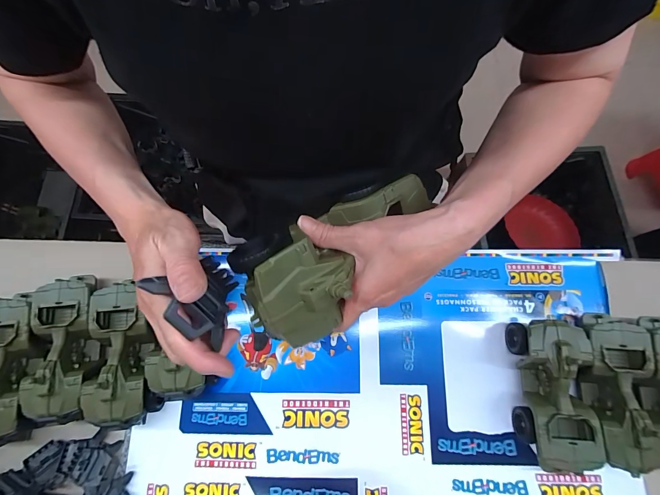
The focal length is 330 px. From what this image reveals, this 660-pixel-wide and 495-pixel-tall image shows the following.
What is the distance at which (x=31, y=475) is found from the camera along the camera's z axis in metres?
0.42

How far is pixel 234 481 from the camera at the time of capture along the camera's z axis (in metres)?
0.45

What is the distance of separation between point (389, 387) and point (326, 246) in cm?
31.1

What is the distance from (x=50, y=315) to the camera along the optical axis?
454 millimetres

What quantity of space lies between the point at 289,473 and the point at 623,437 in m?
0.42

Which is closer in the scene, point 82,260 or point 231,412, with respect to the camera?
point 231,412

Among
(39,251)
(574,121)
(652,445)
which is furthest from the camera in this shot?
(39,251)

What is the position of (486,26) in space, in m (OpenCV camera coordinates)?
(0.088, -0.125, 0.185)

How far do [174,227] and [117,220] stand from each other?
0.230ft

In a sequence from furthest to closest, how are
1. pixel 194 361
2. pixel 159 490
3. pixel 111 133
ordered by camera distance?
pixel 159 490 → pixel 111 133 → pixel 194 361

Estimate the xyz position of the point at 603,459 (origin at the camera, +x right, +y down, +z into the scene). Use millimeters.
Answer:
(327, 254, 393)

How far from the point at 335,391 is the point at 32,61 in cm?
47.9

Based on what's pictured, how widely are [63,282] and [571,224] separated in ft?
4.16

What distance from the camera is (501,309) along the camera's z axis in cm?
51.2

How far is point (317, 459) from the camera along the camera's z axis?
17.82 inches

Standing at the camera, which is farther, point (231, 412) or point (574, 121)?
point (231, 412)

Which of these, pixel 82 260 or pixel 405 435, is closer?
pixel 405 435

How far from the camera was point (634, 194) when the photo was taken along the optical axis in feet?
4.21

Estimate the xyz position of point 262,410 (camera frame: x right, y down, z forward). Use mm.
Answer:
(-96, 234, 469)

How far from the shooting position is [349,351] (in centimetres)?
49.3

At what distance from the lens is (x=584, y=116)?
0.854 ft

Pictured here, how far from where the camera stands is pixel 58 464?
434 millimetres

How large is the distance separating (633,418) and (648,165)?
1.35m
